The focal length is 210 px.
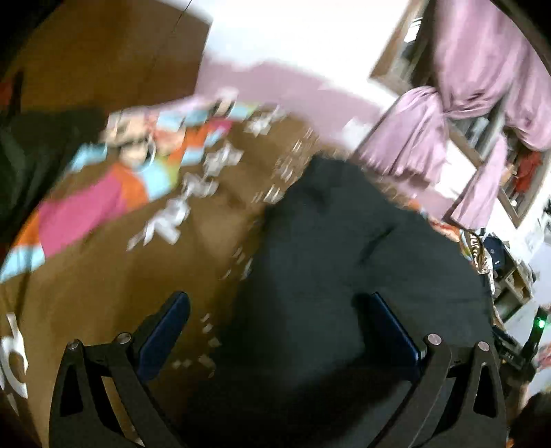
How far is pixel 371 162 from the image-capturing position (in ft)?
3.132

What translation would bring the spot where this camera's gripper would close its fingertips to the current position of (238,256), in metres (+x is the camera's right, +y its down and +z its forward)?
(-0.041, -0.009, 0.090)

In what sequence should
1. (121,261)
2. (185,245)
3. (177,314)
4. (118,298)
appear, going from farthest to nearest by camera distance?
(185,245)
(121,261)
(118,298)
(177,314)

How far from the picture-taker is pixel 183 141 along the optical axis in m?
0.452

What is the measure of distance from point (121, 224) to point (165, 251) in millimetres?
87

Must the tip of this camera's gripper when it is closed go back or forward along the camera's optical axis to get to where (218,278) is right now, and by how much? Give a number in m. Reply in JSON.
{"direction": "forward", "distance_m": 0.060}

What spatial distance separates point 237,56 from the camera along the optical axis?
0.797m

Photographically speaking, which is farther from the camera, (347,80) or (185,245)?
(347,80)

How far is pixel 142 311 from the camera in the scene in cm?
14.0

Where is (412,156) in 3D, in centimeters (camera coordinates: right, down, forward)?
(66.6, -37.1, 84.0)

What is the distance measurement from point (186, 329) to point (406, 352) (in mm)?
144

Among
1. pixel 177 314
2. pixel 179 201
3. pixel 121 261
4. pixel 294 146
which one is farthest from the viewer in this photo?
pixel 294 146

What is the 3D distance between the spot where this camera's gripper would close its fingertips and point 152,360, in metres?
0.086

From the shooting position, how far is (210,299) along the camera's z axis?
169mm

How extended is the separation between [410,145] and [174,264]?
1.069 metres

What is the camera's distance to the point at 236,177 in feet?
1.216

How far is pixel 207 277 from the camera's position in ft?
0.621

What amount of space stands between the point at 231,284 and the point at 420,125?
108.6 centimetres

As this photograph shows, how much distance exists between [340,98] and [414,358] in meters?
1.102

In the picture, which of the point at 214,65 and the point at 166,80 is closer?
the point at 166,80

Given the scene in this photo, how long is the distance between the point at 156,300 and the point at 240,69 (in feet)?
3.733

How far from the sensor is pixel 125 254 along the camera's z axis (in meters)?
0.181

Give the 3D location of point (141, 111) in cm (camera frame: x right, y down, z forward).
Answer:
(-53.4, -47.4, 60.6)

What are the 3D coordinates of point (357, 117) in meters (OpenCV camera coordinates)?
(0.404, -0.577, 0.896)

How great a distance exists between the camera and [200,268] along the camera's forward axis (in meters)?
0.196

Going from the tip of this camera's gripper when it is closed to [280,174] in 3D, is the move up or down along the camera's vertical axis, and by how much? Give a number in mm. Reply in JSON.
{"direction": "up", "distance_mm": 149}

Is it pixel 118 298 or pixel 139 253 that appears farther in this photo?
pixel 139 253
